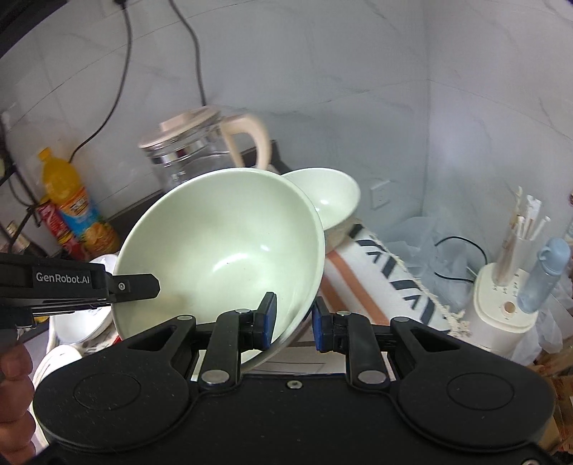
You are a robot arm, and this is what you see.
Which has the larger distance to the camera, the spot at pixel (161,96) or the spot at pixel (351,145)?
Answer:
spot at pixel (351,145)
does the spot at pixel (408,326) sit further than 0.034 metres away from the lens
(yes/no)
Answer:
Yes.
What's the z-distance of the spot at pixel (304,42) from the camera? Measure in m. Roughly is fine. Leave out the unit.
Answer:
0.49
